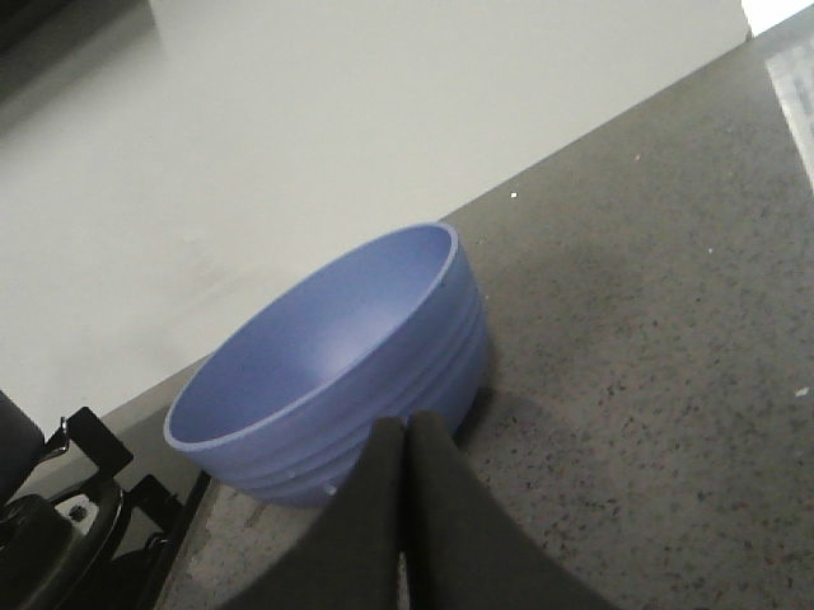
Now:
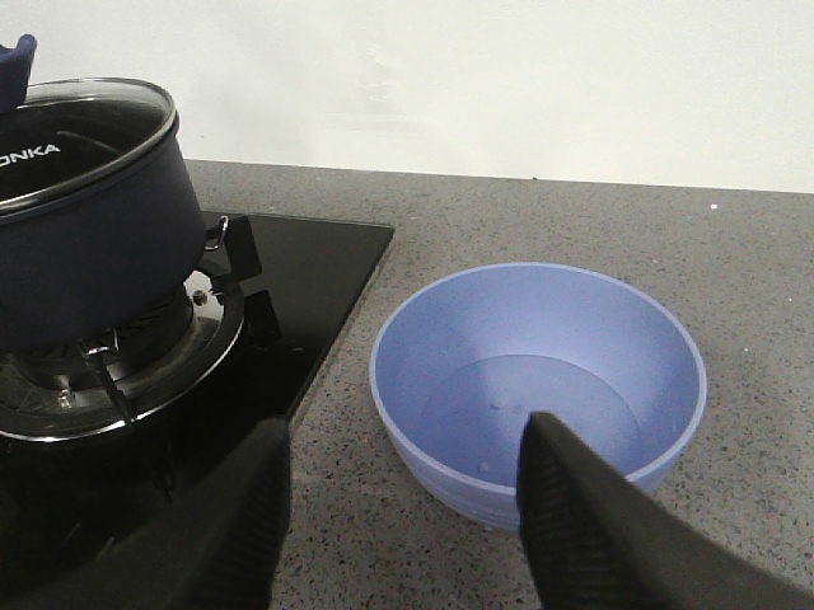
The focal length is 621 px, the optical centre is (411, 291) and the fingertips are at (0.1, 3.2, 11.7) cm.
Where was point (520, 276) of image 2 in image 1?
[310, 293]
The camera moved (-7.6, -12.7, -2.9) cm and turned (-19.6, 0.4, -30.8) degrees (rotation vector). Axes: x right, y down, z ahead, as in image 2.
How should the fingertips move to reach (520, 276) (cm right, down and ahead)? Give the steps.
In image 1: (310, 293)
Lens distortion: small
Corrected for the turn = (310, 293) rotated by (19.6, -0.4, 30.8) degrees = (371, 24)
Parallax in y = 24 - 276 = -252 px
Pixels from centre = 24 - 291 = -267 px
Depth = (focal length × move down - pixels from centre × move ahead) / parallax = (621 × (-12.7) - (-267) × (-2.9)) / (-252) = (-7886.7 - 774.3) / (-252) = -8661 / (-252) = 34.4 cm
Right of the camera = (x - centre x) × depth / focal length = (520 - 411) × 34.4 / 621 = 6.0 cm
Down from the camera = (y - centre y) × depth / focal length = (276 - 291) × 34.4 / 621 = -0.8 cm
From the fingertips = (right, down, depth) - fingertips = (6.0, -0.8, 34.4) - (0.1, 3.2, 11.7) = (5.9, -4.0, 22.7) cm
Between the fingers? no
